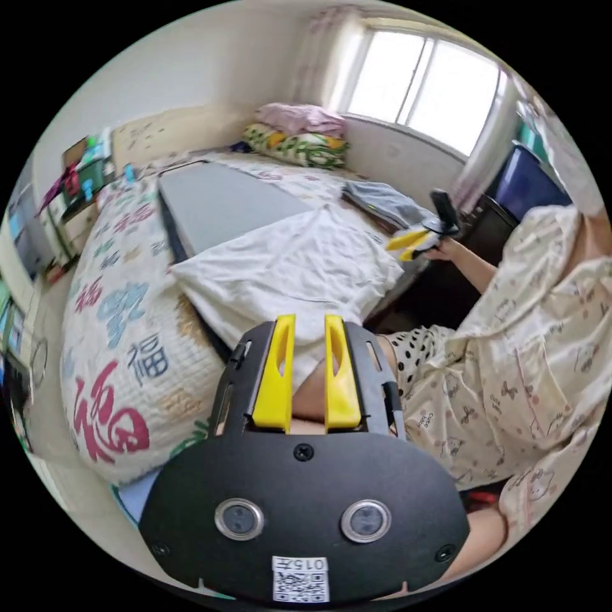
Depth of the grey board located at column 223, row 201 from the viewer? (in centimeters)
61
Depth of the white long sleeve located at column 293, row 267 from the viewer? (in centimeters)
45
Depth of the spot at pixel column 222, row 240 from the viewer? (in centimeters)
46
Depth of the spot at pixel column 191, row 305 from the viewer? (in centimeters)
36
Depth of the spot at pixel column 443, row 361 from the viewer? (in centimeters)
29
